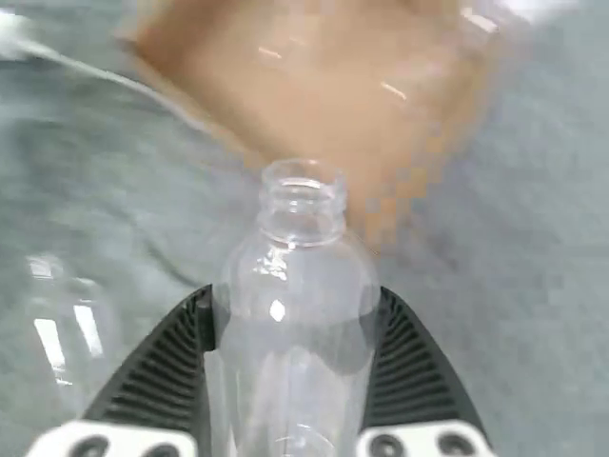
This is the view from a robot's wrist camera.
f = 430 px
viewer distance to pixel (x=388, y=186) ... 28.2 centimetres
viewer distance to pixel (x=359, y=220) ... 27.7 centimetres
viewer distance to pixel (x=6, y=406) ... 23.6 centimetres
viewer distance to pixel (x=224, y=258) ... 25.9 centimetres
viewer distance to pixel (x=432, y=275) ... 28.2 centimetres
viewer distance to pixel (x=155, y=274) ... 25.1 centimetres
